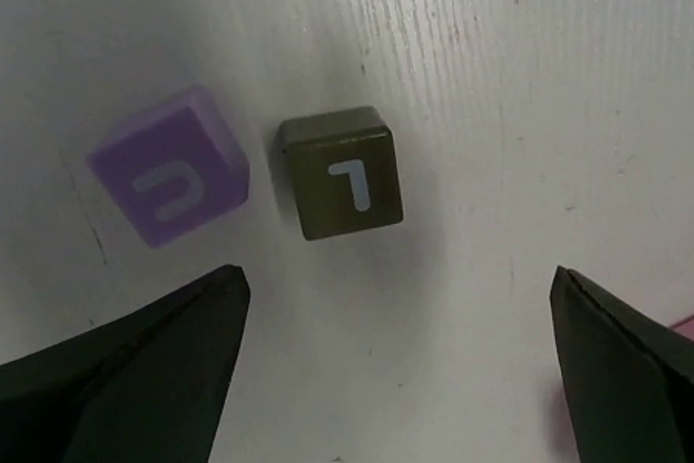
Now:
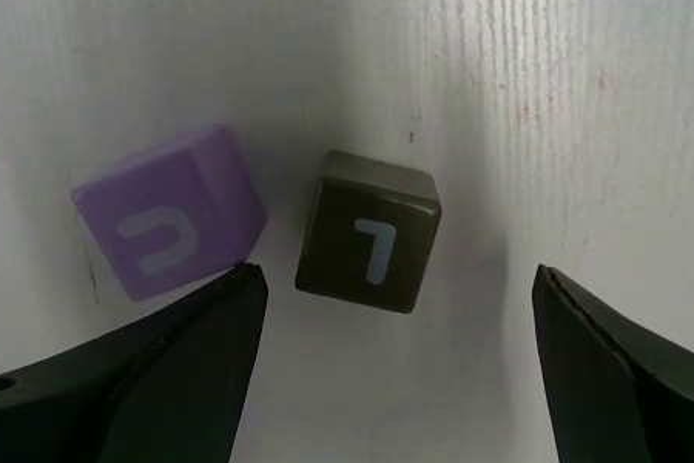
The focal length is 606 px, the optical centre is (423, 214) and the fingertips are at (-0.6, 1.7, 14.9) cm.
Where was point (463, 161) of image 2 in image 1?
[410, 83]
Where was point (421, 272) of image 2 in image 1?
[397, 187]
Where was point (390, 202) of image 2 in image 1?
[349, 142]
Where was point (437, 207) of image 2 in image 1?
[387, 130]
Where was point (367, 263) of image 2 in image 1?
[352, 195]
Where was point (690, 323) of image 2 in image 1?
[615, 193]
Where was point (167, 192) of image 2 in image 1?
[173, 148]
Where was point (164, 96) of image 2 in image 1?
[140, 65]
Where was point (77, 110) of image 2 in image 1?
[60, 88]
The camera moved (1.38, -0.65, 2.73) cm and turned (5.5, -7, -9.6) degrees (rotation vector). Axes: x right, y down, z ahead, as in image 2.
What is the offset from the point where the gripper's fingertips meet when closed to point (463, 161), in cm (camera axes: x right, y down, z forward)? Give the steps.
Match in image 1: (410, 83)
Lens distortion: small
Without the rotation = (410, 83) rotated by (-5.5, 7, 9.6) degrees = (501, 148)
Parallax in x = 501 - 463 = 38 px
Pixels from centre = 501 - 423 = 78 px
Depth = (focal length * move right - pixels from centre * move ahead) / parallax = (606 * 1.38 - 78 * 2.73) / 38 = (836.28 - 212.94) / 38 = 623.34 / 38 = 16.4 cm
Right of the camera = (x - centre x) * depth / focal length = (463 - 423) * 16.4 / 606 = 1.1 cm
Down from the camera = (y - centre y) * depth / focal length = (161 - 214) * 16.4 / 606 = -1.4 cm
From the fingertips = (right, down, depth) - fingertips = (1.1, -1.4, 16.4) - (-0.6, 1.7, 14.9) = (1.7, -3.1, 1.5) cm
Is that point where the fingertips would close? no
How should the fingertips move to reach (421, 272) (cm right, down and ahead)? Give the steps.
Match in image 1: (397, 187)
Lens distortion: small
Without the rotation = (397, 187) rotated by (-5.5, 7, 9.6) degrees = (471, 247)
Parallax in x = 471 - 421 = 50 px
Pixels from centre = 471 - 423 = 48 px
Depth = (focal length * move right - pixels from centre * move ahead) / parallax = (606 * 1.38 - 48 * 2.73) / 50 = (836.28 - 131.04) / 50 = 705.24 / 50 = 14.1 cm
Right of the camera = (x - centre x) * depth / focal length = (421 - 423) * 14.1 / 606 = 0.0 cm
Down from the camera = (y - centre y) * depth / focal length = (272 - 214) * 14.1 / 606 = 1.3 cm
From the fingertips = (right, down, depth) - fingertips = (0.0, 1.3, 14.1) - (-0.6, 1.7, 14.9) = (0.6, -0.4, -0.8) cm
Is that point where the fingertips would close? yes
